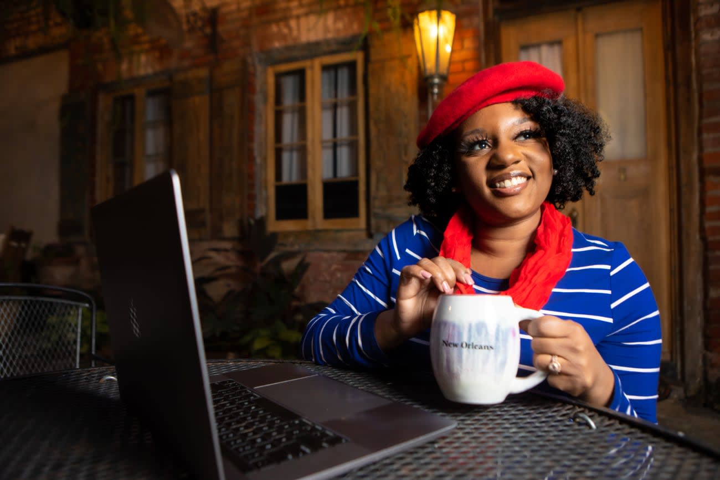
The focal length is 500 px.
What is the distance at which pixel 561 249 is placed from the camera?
1112mm

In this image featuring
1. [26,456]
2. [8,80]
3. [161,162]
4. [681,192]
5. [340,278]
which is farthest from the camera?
[8,80]

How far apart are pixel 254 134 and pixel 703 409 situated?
12.4ft

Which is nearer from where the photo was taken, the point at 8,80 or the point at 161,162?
the point at 161,162

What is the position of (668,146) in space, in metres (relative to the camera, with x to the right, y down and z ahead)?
(1.96, -0.59, 3.20)

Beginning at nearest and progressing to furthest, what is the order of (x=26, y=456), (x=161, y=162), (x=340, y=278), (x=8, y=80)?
(x=26, y=456)
(x=340, y=278)
(x=161, y=162)
(x=8, y=80)

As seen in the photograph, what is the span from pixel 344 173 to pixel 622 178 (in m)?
2.06

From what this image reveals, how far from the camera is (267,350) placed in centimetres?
344

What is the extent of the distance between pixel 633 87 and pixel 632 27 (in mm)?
382

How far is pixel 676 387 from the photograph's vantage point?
305 cm

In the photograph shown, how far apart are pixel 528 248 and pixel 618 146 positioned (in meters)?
2.56

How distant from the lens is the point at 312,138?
14.1ft

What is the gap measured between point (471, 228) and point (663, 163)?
8.47 ft

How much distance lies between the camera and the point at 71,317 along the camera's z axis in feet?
5.65

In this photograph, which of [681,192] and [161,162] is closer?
[681,192]

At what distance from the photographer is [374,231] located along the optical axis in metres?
3.88

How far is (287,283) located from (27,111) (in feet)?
13.6

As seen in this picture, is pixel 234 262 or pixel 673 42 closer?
pixel 673 42

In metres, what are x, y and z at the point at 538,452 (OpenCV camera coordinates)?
(0.20, 0.24, 0.56)

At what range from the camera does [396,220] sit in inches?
149

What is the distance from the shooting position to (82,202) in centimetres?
514

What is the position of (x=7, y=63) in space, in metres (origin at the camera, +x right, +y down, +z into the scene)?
(-4.17, -2.09, 5.96)

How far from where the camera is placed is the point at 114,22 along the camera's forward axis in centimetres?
270
